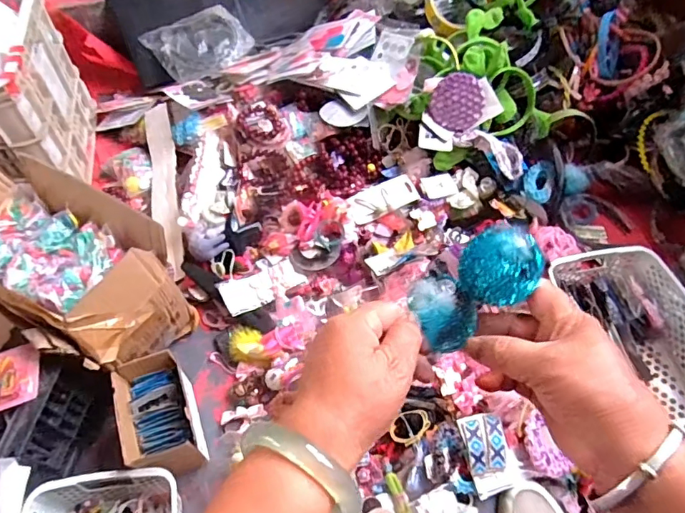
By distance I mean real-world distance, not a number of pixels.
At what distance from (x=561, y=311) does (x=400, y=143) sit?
2.433 feet

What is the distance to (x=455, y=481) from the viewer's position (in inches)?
27.78

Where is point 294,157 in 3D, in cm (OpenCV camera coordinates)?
(-9.0, -18.7, 94.5)

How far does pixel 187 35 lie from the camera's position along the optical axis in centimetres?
113.3

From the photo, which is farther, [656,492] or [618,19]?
[618,19]

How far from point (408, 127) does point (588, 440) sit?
2.661ft

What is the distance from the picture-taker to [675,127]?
3.355 ft

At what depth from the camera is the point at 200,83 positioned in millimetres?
1056

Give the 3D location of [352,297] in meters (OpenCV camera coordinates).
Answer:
(0.017, 0.068, 0.830)

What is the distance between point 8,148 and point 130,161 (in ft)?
0.712

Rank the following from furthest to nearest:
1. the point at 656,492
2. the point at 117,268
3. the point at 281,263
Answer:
the point at 281,263, the point at 117,268, the point at 656,492

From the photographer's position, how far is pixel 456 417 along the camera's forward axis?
75.2 centimetres

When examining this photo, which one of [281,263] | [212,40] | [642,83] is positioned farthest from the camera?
[212,40]

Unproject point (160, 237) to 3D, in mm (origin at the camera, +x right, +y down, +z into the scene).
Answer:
(-250, -26, 689)

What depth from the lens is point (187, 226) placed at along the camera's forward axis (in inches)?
35.51

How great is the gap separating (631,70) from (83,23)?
119.1 cm

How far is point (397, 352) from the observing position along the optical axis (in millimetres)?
295

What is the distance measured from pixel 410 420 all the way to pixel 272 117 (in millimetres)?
619

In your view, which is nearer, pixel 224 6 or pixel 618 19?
pixel 618 19

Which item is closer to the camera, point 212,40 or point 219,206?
point 219,206

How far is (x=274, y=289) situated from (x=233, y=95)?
0.426 meters

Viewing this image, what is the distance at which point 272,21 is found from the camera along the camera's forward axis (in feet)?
4.169

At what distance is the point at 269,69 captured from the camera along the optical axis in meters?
1.061
